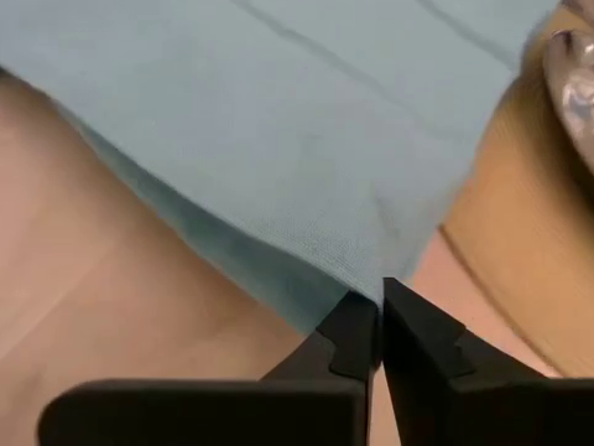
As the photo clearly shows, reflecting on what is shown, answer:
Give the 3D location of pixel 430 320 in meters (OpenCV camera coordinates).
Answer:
(0.026, 0.019, 0.075)

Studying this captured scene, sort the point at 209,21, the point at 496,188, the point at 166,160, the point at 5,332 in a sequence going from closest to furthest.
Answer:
the point at 5,332, the point at 166,160, the point at 209,21, the point at 496,188

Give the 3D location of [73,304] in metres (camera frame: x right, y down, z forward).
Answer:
(-0.061, 0.022, 0.117)

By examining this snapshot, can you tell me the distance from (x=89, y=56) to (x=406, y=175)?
12.3 cm

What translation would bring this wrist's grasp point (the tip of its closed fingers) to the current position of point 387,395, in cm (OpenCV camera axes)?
(1.0, 4.0, 2.8)

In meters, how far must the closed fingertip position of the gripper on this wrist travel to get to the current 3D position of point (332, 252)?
0.022

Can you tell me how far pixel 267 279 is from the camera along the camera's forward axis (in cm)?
12.6

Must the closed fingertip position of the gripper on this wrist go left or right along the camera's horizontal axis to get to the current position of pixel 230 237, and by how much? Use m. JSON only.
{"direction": "left", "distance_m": 0.042}

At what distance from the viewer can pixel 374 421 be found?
130mm

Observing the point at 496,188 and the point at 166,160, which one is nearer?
the point at 166,160

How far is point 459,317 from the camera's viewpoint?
162 millimetres

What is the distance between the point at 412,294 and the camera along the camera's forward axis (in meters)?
0.090

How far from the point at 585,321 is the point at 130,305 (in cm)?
20.5

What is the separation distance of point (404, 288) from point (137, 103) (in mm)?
108

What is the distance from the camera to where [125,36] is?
0.505ft

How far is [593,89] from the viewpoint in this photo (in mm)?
284

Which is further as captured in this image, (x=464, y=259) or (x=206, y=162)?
(x=464, y=259)

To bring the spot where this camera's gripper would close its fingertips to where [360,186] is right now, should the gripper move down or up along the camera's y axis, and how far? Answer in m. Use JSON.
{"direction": "up", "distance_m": 0.034}

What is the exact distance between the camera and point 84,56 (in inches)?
5.71

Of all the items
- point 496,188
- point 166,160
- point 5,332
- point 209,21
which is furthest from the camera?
point 496,188

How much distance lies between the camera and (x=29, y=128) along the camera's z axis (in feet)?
0.442

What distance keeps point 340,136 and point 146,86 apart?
72mm

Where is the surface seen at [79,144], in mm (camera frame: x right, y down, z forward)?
(-70, -26, 138)

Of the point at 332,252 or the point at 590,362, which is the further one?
the point at 590,362

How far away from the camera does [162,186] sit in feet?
0.437

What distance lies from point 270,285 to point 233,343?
2.2 cm
